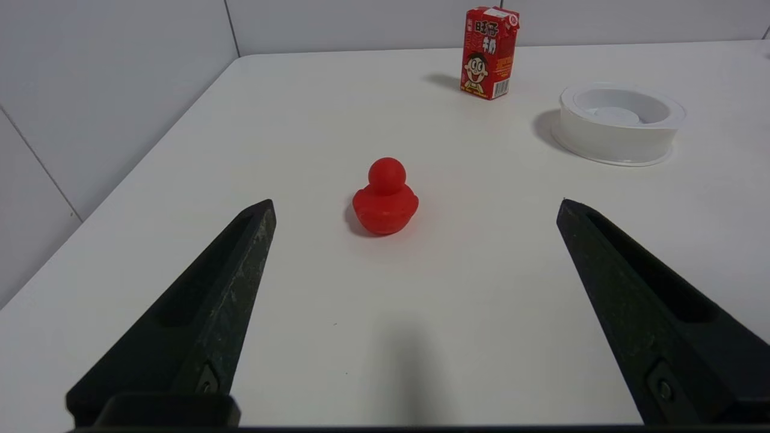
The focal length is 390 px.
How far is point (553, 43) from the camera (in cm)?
59.4
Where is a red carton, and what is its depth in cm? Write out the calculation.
Position in the image: (490, 21)
Edges: (463, 50), (513, 55)
Size in pixels = √((513 − 463)² + (55 − 50)²) = 50 px
Actual size ≈ 5.5 cm
Depth = focal length × actual size / size in pixels = 390 × 5.5 / 50 = 42.9 cm
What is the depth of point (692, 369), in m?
0.07
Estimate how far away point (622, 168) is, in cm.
32.9
